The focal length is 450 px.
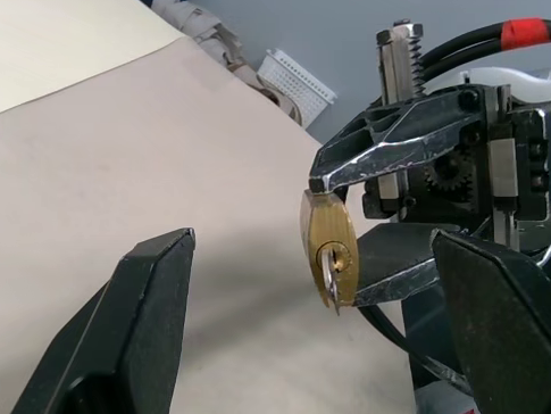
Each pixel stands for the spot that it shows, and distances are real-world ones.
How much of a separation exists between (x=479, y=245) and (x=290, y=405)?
0.699 feet

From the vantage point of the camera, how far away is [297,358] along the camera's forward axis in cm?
30.0

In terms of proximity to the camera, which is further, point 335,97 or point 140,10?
point 335,97

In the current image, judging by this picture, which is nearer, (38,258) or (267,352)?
(38,258)

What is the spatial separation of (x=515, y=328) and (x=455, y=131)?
0.082 metres

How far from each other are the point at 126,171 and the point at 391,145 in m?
0.259

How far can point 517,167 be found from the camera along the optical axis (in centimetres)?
14.8

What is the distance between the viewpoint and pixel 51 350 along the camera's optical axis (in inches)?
2.50

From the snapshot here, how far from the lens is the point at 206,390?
23.9 cm

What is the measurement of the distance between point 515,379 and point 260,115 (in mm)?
559

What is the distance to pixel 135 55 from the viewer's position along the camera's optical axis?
49.4 centimetres

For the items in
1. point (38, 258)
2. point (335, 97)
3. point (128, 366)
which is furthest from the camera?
point (335, 97)

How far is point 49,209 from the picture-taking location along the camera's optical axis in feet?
0.856

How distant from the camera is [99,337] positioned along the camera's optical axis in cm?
6.3

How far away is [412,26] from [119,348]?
14.3cm

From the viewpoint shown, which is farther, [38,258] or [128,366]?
[38,258]

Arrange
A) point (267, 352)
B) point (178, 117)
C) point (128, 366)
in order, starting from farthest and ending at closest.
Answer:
point (178, 117)
point (267, 352)
point (128, 366)

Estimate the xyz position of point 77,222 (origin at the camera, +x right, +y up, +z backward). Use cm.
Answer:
(-11.9, -0.9, -26.8)

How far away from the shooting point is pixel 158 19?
0.628 metres

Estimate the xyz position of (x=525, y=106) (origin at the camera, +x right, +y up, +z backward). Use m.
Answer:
(0.085, 0.034, -0.152)

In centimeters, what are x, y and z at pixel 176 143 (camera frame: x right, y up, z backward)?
(-9.0, 5.8, -41.1)

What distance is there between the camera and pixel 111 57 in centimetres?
45.3

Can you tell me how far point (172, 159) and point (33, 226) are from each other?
6.15 inches
